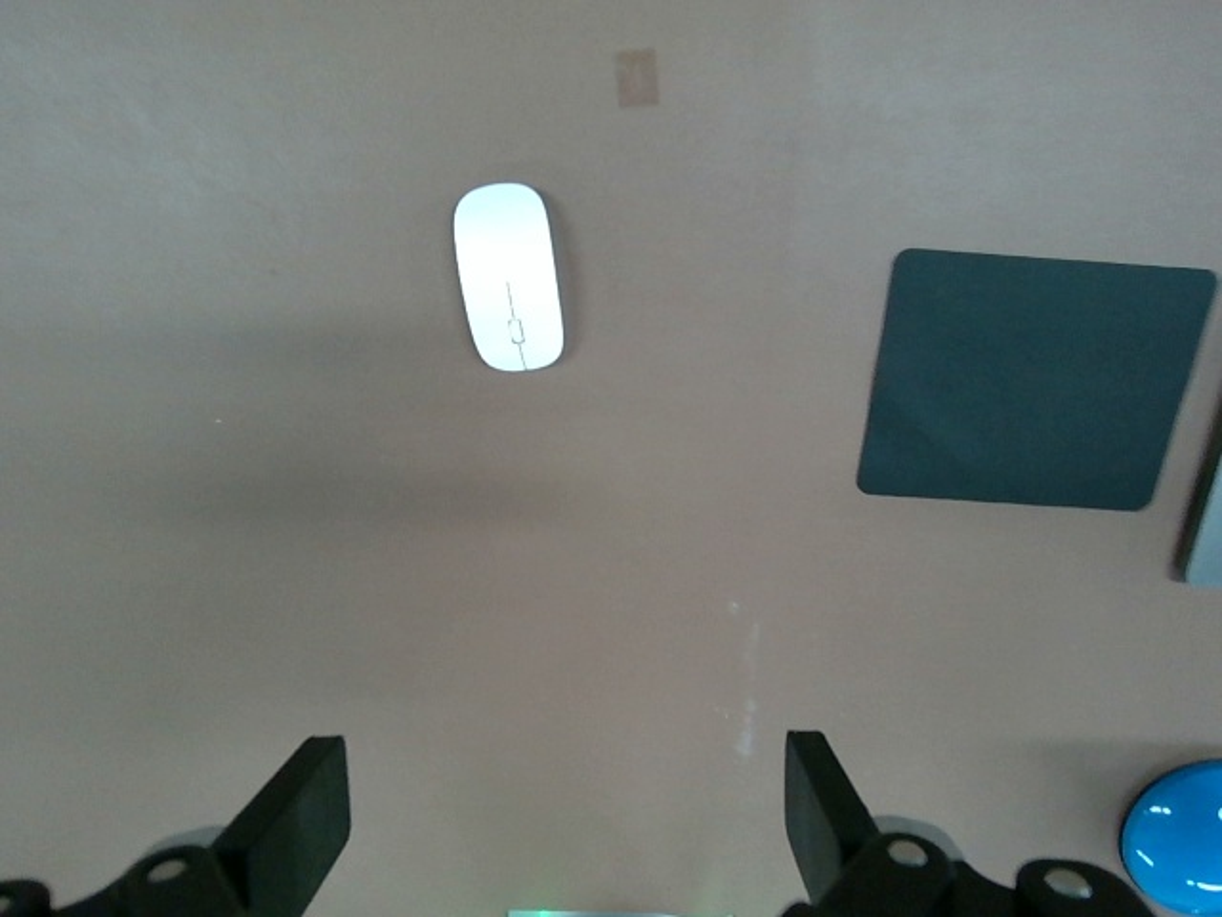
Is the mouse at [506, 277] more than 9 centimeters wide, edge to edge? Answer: nope
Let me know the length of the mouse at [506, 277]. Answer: 11.4 centimeters.
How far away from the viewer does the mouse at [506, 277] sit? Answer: Maybe 45.4 centimeters.
